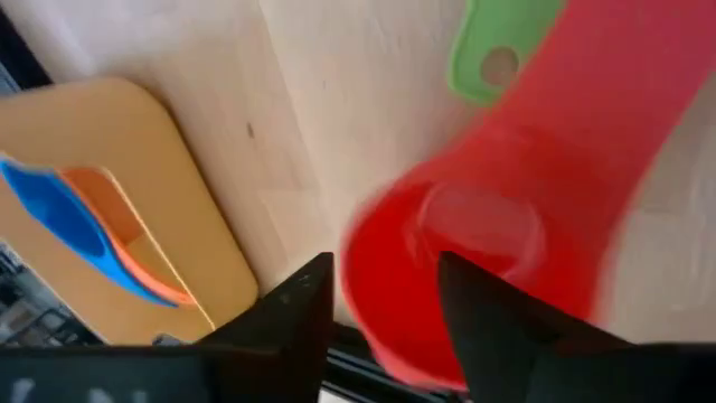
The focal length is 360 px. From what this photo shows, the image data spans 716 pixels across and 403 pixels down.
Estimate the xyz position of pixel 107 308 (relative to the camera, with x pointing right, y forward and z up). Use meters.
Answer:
(-0.205, 0.290, -0.084)

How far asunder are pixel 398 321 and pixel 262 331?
7.2cm

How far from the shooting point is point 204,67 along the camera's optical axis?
172 millimetres

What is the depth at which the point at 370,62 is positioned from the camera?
0.131 metres

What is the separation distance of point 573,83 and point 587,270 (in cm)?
5.9

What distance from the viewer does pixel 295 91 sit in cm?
15.5

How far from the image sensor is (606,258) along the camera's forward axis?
5.14 inches

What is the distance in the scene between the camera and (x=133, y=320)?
0.979 ft

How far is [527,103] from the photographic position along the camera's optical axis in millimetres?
97

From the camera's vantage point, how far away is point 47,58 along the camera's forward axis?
234 millimetres

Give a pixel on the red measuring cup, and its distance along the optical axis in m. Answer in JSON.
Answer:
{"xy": [481, 236], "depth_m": 0.128}

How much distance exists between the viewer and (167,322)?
0.293m

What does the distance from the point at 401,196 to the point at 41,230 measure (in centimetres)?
26.7

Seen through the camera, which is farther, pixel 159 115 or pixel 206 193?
pixel 206 193

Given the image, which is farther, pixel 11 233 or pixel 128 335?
pixel 128 335

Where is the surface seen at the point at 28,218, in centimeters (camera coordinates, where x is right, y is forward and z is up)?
(-22.5, 24.3, -0.9)

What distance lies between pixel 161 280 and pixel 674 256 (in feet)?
0.854

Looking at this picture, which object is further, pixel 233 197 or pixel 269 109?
pixel 233 197
